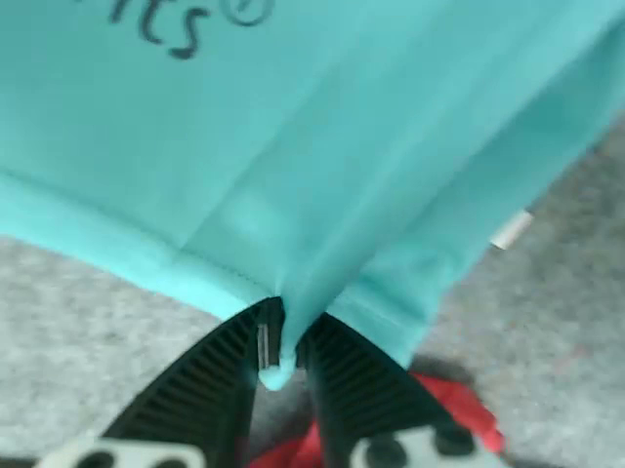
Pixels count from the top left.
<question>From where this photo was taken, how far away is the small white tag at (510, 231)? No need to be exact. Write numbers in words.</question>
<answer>Five inches.</answer>
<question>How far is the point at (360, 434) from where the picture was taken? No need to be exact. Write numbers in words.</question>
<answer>Three inches.</answer>
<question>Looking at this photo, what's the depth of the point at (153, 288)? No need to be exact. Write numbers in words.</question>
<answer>Five inches.</answer>
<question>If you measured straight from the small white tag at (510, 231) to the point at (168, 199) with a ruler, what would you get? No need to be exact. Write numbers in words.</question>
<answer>Four inches.</answer>
